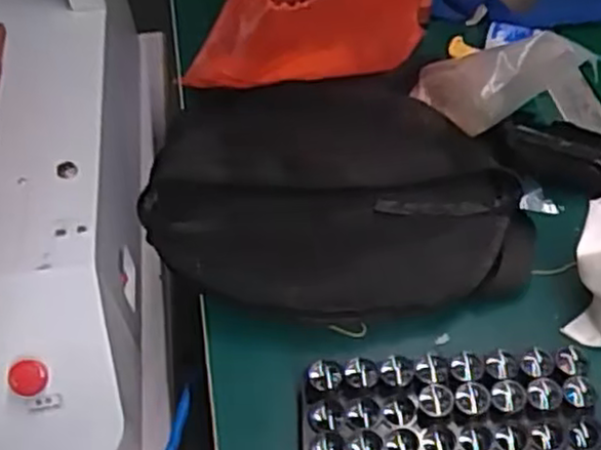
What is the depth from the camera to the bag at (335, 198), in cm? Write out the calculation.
Edges: (139, 220), (520, 188)
Actual size parallel to the image plane ≈ 30.9 cm
Size in the image = √((520 − 139)² + (220 − 188)²) = 382 px
Focal length ≈ 730 px
Distance = focal length × actual size ÷ size in the image = 730 × 30.9 ÷ 382 = 59.0 cm
